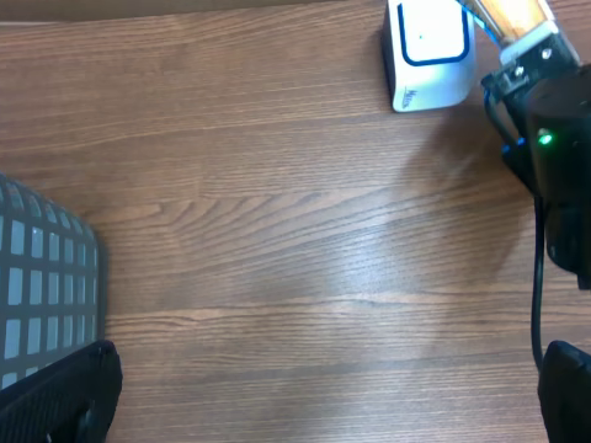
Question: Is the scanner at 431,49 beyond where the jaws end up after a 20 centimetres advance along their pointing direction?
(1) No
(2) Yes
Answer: 2

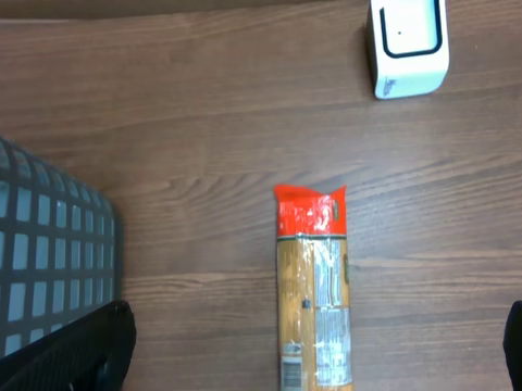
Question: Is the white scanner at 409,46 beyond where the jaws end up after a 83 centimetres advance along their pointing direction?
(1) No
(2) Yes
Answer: 1

